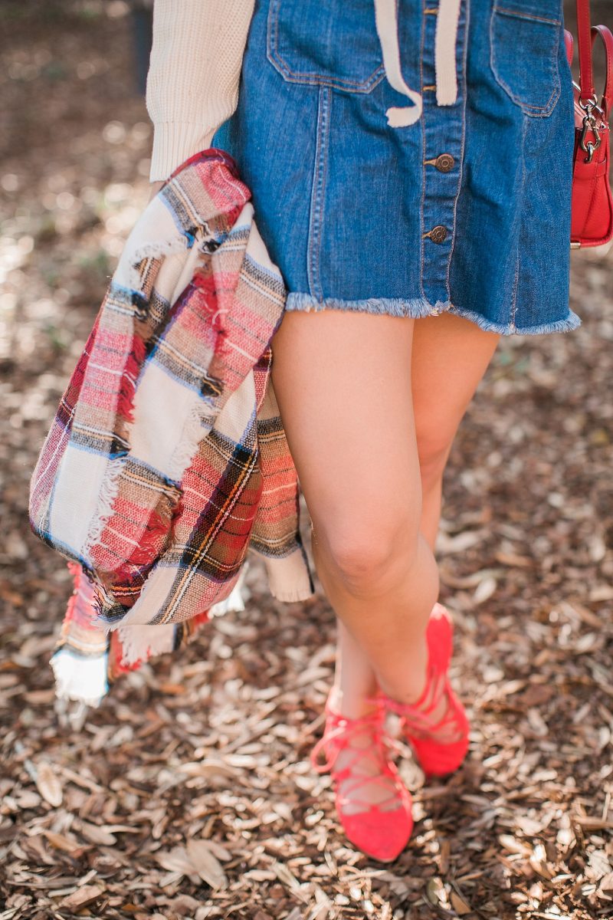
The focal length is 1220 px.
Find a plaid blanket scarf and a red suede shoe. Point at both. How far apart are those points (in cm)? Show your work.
Plaid blanket scarf: at (171, 438), depth ≈ 138.3 cm
Red suede shoe: at (418, 716), depth ≈ 172.5 cm
Difference in the image plane ≈ 49.5 cm
Depth difference = 172.5 - 138.3 = 34.2 cm
Total distance = √(difference in the image plane² + depth difference²) = √(49.5² + 34.2²) = 60.2 cm
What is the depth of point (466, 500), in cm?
244.4
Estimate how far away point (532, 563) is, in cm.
225.5
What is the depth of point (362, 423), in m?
1.34
